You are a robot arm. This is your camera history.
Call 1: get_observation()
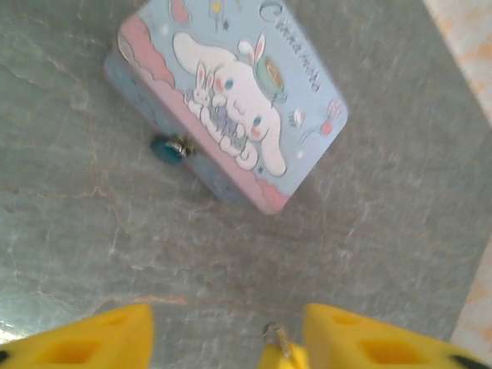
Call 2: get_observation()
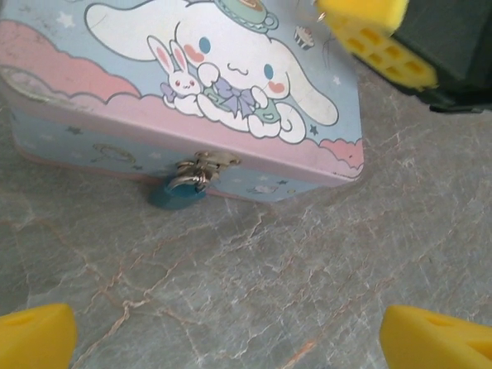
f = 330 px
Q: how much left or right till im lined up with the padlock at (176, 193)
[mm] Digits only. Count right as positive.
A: -28
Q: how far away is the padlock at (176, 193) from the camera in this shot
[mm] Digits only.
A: 174
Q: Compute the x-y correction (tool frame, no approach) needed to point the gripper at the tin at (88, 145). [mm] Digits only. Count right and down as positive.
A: (-60, -32)
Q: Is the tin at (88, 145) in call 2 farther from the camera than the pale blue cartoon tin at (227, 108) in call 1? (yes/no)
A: No
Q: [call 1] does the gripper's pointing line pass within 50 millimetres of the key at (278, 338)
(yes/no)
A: No
